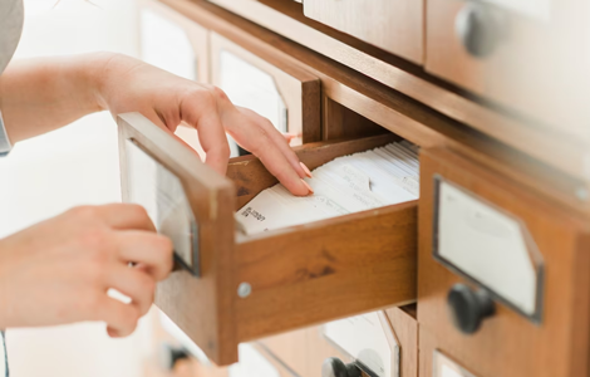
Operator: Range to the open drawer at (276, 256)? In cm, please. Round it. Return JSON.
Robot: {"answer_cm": 78}
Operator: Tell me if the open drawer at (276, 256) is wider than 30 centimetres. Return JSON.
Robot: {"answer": false}
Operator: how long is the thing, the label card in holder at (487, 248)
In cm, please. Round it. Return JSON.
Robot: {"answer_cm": 10}
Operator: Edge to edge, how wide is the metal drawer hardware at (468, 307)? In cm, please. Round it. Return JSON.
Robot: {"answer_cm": 3}
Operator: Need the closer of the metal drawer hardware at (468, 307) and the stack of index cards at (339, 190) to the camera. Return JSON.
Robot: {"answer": "metal drawer hardware"}
